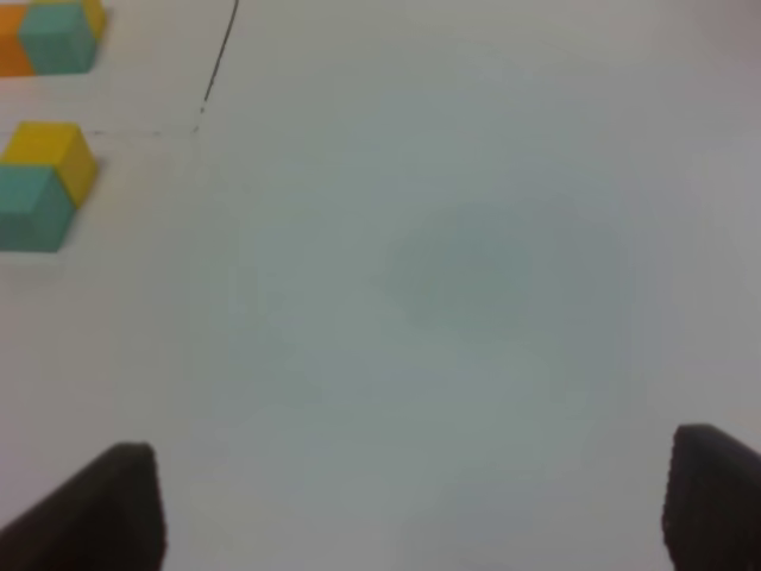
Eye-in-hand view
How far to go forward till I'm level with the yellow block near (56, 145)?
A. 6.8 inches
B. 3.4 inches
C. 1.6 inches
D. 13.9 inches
D
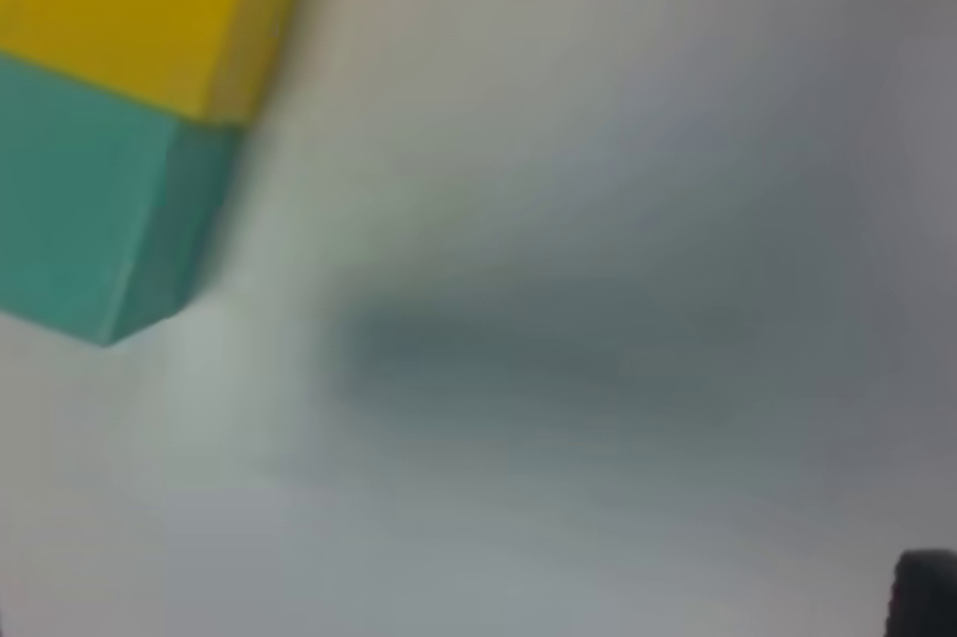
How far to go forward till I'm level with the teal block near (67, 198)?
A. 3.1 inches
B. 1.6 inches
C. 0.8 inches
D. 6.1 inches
A
